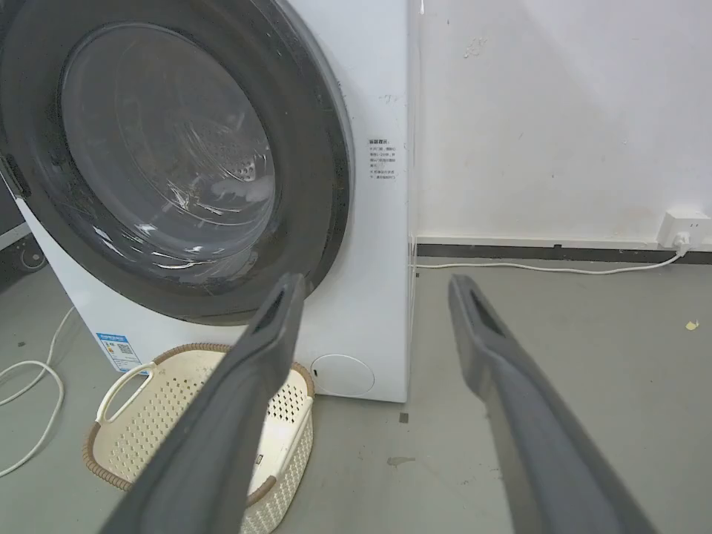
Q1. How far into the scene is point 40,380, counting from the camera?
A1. 805 mm.

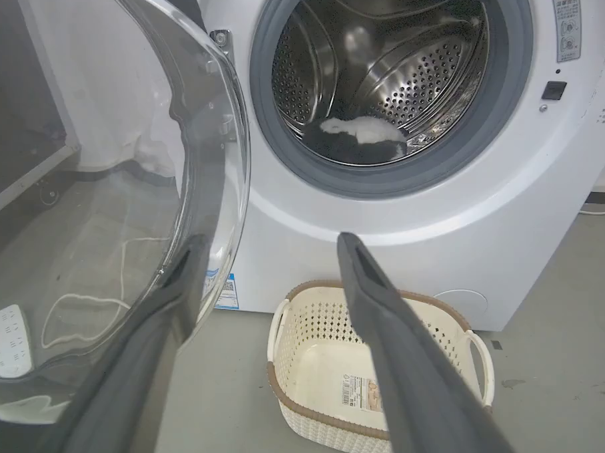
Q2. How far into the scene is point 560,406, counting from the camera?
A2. 576 mm.

